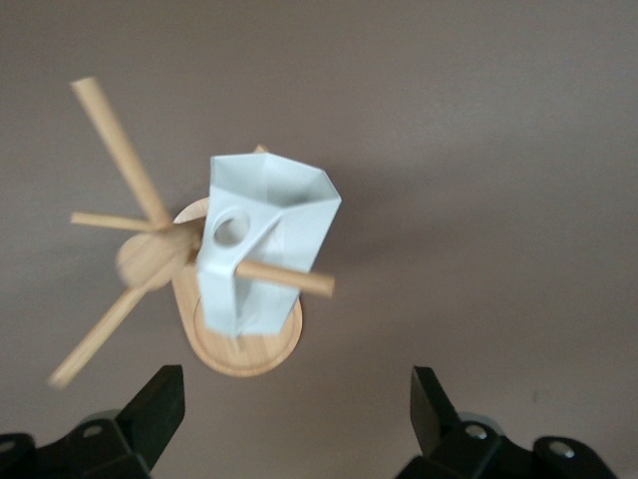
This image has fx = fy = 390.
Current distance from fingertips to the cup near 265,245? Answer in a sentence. The Euclidean distance from the gripper fingertips to the cup near 265,245 is 73 millimetres.
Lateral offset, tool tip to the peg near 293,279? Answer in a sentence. Measured left/right from the fingertips, the peg near 293,279 sits 4 millimetres left.
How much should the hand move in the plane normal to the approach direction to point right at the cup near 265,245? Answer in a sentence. The alignment correction needed for the cup near 265,245 in the gripper's own frame is 19 millimetres left and 58 millimetres up.
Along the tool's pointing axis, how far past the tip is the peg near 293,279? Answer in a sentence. Along where the gripper points, the separation between its tips and the peg near 293,279 is 32 millimetres.
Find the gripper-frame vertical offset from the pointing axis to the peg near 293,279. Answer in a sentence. In the eye-in-hand camera, the up/down gap between the gripper's aim and the peg near 293,279 is 42 millimetres up.
